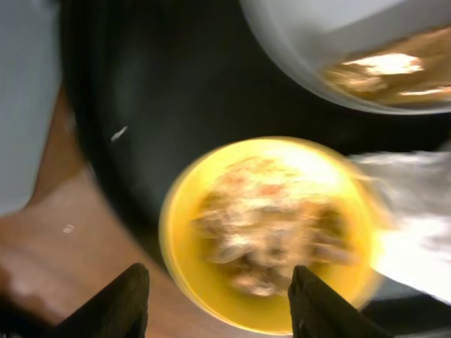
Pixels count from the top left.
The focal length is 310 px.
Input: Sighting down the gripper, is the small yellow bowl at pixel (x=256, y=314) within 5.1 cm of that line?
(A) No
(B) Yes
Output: A
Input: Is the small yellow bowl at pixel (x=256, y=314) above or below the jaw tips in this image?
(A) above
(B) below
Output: B
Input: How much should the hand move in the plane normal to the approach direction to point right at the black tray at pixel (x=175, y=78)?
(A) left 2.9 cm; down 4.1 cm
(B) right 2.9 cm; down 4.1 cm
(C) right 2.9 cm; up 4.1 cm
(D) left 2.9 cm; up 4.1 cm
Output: D
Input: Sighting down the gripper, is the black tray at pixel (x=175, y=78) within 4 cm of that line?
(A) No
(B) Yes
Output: A
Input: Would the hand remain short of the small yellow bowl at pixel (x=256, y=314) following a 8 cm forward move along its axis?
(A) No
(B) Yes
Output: A
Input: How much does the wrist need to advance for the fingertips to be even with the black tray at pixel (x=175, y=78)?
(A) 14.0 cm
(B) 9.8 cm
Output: A
